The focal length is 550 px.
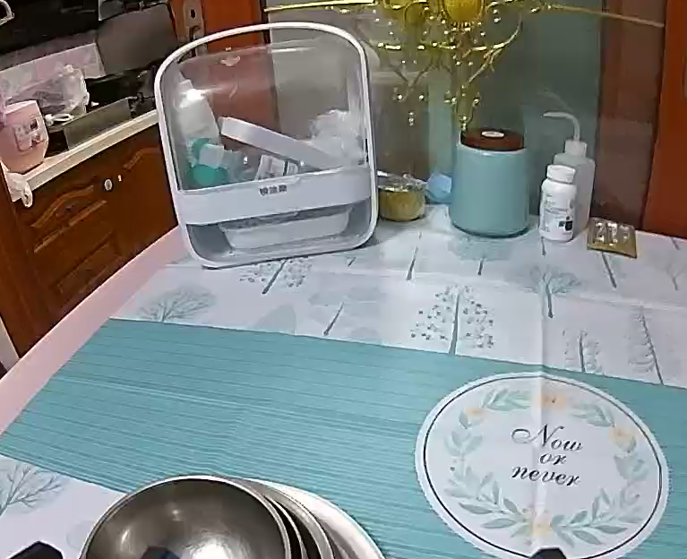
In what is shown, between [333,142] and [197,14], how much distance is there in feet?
1.346

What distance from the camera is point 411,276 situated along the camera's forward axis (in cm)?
64.6

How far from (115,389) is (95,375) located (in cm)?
4.3

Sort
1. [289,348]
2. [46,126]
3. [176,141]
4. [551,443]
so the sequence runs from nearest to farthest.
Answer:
[551,443] → [289,348] → [176,141] → [46,126]

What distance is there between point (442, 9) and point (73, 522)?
2.570ft

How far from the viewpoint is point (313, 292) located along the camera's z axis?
2.067ft

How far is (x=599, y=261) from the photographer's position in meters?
0.667

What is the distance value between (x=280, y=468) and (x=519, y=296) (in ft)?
1.111

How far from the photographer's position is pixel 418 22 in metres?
0.766

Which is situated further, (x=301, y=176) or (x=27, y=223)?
(x=27, y=223)

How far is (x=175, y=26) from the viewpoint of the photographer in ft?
2.867

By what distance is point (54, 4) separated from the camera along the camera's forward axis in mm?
1914

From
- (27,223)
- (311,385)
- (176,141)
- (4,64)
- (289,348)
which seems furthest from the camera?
(4,64)

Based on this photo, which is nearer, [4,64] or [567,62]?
[567,62]

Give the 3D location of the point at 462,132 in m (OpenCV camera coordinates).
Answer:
(0.162, -0.211, 0.735)

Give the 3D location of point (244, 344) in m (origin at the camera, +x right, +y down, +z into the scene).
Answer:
(-0.101, 0.064, 0.548)

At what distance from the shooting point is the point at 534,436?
40.6cm

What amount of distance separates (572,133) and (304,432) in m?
0.573

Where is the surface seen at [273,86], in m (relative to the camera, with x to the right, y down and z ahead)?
(-0.086, -0.246, 0.656)

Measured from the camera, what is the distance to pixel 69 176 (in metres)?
1.512

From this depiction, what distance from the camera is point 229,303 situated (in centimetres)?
62.6

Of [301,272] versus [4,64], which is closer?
[301,272]

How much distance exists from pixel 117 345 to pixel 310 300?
8.73 inches
